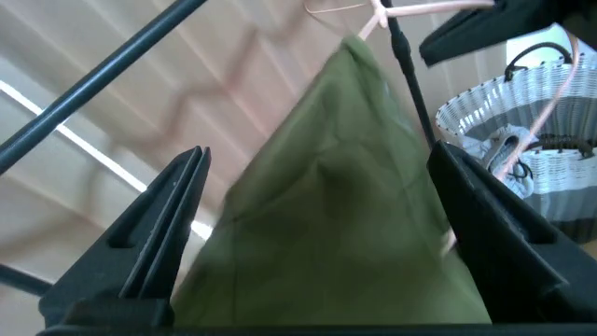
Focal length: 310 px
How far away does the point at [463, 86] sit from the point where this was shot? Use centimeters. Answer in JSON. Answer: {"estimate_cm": 122.4}
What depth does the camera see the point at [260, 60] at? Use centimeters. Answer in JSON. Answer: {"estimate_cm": 65.9}
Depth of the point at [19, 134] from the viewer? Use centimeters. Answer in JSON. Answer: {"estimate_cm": 33.4}
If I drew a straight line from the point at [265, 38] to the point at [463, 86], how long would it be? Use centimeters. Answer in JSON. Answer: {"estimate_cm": 94.3}
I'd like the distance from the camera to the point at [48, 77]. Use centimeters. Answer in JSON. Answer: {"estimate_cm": 46.8}
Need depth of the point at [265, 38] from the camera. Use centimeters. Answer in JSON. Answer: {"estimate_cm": 64.9}
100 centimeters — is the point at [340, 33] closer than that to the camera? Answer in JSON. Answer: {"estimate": true}
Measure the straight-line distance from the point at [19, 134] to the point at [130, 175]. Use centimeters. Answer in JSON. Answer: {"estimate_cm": 22.8}
